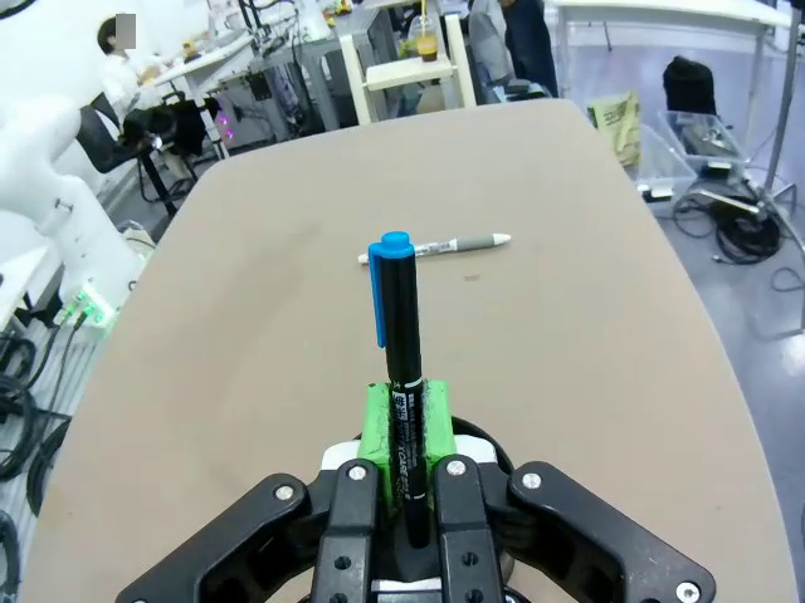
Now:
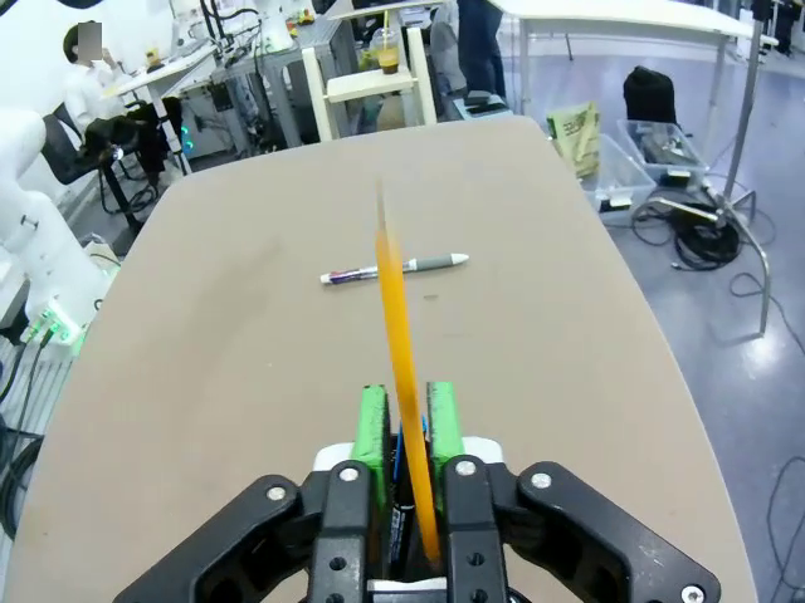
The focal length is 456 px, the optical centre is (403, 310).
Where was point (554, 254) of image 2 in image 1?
[596, 236]
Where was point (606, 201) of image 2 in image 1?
[648, 192]
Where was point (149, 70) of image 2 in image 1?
[186, 61]
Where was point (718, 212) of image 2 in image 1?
[759, 205]
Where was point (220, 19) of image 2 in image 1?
[256, 9]
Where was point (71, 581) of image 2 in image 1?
[89, 561]
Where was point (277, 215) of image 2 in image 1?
[313, 197]
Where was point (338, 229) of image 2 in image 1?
[376, 210]
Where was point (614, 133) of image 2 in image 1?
[654, 124]
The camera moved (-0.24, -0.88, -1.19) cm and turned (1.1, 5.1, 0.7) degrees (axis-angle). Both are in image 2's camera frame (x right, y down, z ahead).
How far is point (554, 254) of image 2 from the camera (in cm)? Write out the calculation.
Match in image 1: (596, 236)
Lens distortion: too large to triangulate
Depth ≈ 41.6 cm
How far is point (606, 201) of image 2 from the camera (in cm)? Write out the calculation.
Match in image 1: (648, 192)
Lens distortion: too large to triangulate
Depth ≈ 174.5 cm
